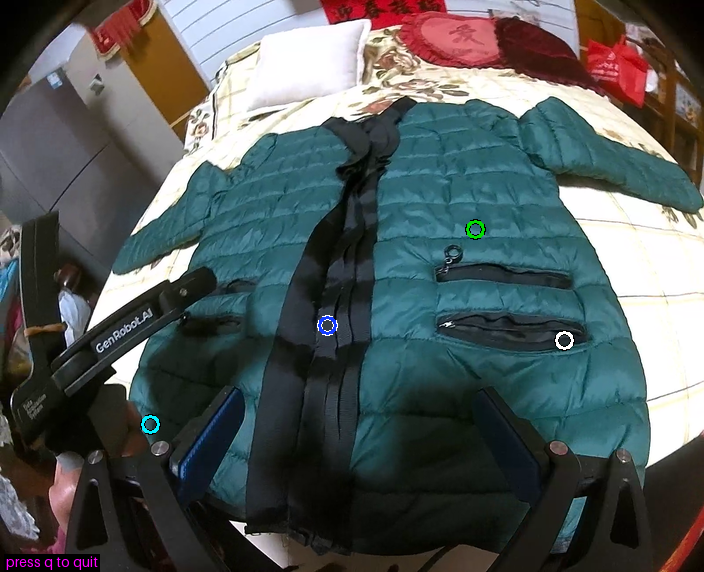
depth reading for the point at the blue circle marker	198mm
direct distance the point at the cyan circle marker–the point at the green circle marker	360mm
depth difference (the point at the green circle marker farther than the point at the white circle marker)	64mm
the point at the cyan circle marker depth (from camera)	199mm
